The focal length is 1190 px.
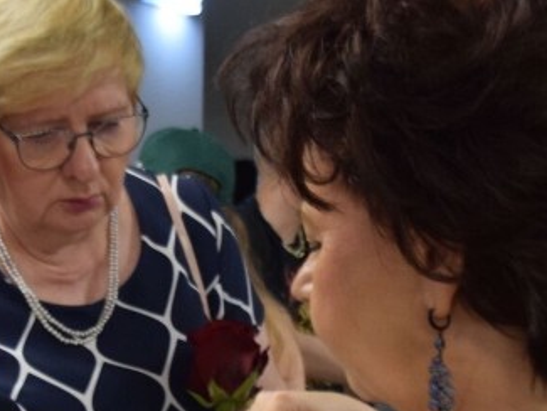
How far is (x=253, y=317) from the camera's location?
5.54 ft

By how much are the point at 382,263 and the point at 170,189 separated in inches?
32.5

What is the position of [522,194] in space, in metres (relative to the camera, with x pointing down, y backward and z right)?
(-0.01, -0.83, 0.17)

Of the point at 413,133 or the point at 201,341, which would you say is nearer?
the point at 413,133

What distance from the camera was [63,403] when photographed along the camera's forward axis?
141 centimetres

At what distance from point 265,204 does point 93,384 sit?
6.44 feet

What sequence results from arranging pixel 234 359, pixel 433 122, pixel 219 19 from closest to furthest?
pixel 433 122, pixel 234 359, pixel 219 19

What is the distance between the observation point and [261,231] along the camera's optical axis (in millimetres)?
3418

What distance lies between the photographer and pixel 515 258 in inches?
33.3

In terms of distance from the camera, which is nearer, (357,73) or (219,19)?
(357,73)

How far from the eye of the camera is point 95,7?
1501 millimetres

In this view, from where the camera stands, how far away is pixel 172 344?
151 centimetres

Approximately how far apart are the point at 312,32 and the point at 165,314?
694 mm

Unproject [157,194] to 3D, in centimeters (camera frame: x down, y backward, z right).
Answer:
(-2, -167, -16)

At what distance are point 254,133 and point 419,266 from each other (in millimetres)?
214

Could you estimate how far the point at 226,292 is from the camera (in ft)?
5.39

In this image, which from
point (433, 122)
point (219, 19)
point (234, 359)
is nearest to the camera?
point (433, 122)

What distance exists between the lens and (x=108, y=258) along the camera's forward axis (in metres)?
1.56

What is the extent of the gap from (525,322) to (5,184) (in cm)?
84

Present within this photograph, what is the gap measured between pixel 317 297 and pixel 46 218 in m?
0.63

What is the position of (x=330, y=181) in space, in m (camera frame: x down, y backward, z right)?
(-0.02, -0.92, 0.04)

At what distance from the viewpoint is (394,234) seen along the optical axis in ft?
2.86
